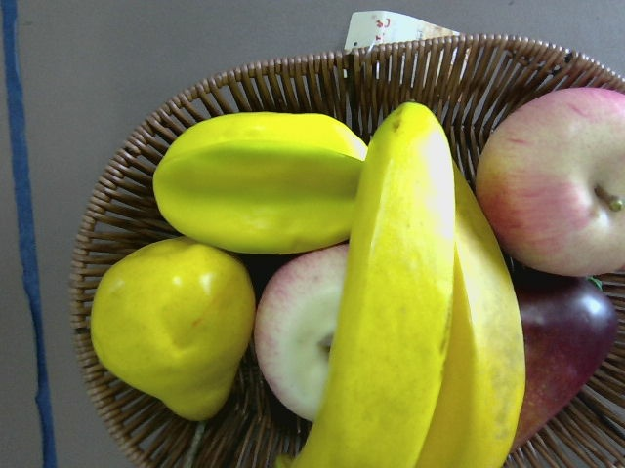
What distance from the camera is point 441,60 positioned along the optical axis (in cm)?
22.2

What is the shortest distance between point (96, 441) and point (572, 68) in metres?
0.323

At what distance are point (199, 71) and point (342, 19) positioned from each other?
3.46 inches

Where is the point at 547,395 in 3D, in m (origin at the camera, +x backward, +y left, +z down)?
(-0.196, -0.102, 0.071)

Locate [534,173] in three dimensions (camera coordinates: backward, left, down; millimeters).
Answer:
(-180, -88, -24)

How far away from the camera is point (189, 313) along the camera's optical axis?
0.586 feet

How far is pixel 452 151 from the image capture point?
250 millimetres

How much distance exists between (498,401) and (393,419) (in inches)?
1.68

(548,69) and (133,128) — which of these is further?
(133,128)

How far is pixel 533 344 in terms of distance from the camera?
0.195 m

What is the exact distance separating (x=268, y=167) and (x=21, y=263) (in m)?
0.173

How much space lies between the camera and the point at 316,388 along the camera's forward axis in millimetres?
180

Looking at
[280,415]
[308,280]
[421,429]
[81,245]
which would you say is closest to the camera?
[421,429]

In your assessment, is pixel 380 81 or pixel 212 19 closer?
pixel 380 81

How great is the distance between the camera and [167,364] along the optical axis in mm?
177

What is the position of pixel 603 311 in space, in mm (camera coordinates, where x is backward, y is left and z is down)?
(-202, -130, 36)

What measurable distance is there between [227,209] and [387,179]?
2.85 inches

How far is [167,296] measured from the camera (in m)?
0.178

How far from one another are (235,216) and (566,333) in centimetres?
15.2

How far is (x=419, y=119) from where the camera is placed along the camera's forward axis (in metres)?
0.172

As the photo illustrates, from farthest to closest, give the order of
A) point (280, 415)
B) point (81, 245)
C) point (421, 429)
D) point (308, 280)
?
point (280, 415)
point (81, 245)
point (308, 280)
point (421, 429)

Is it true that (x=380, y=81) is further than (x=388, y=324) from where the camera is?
Yes

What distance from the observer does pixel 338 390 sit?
0.487 feet
